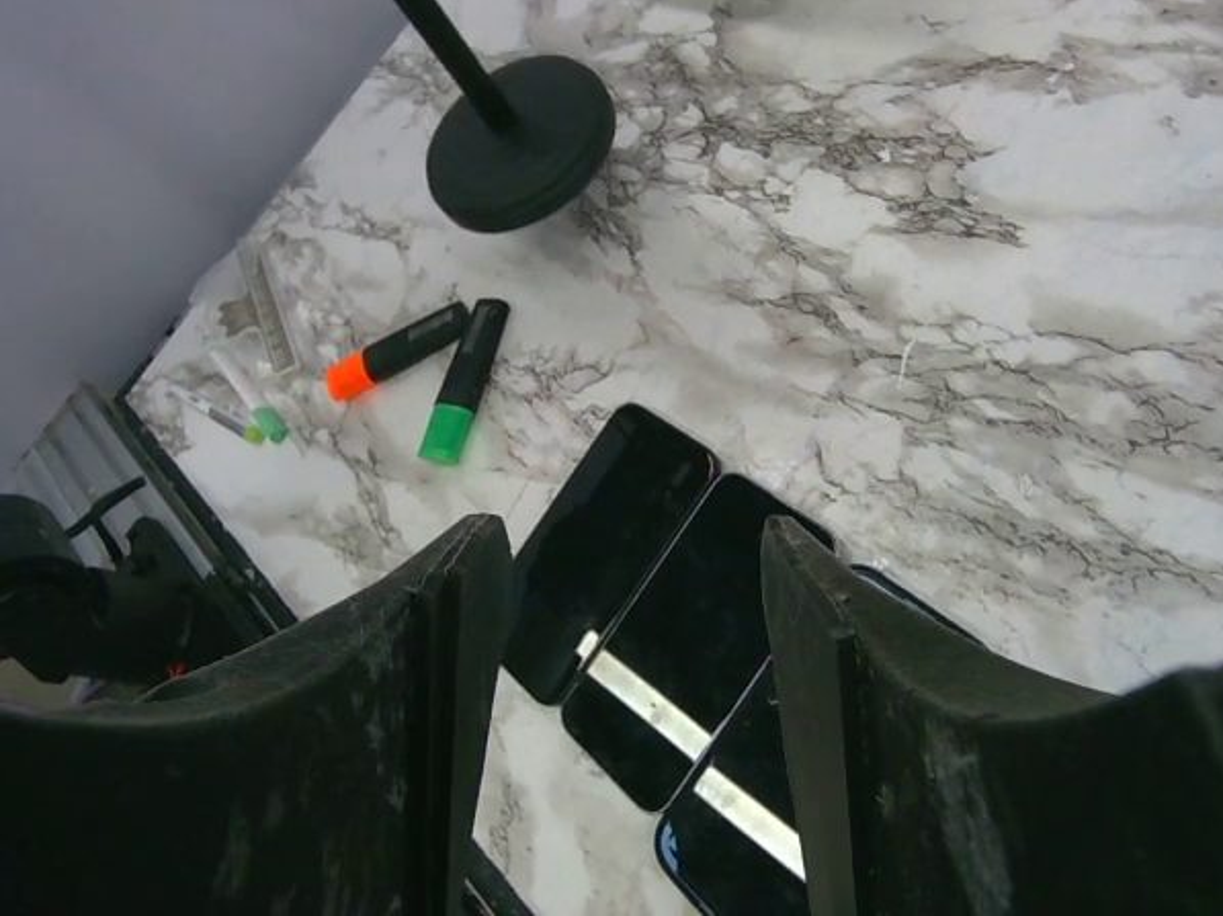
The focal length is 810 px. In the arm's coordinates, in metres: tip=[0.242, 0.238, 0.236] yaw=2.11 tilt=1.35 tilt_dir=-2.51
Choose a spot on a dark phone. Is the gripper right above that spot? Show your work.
Dark phone: pixel (730, 855)
Going straight down, the gripper lands at: (868, 693)
Error right in the image ≈ -0.062 m
Error up in the image ≈ -0.059 m
Image right, in the arm's axes = (cos(yaw), sin(yaw)) = (cos(2.11), sin(2.11)) = (-0.513, 0.858)
Image up, in the arm's axes = (-sin(yaw), cos(yaw)) = (-0.858, -0.513)
Move = error right × image right + error up × image up = -0.062 × (-0.513, 0.858) + (-0.059) × (-0.858, -0.513) = (0.082, -0.023) m
Target = tip + move = (0.242, 0.238) + (0.082, -0.023) = (0.324, 0.215) m
Length of the move = √(0.082² + (-0.023)²) = 0.085 m
Lined up (within 0.02 m)? 0.085 ≥ 0.02, so no
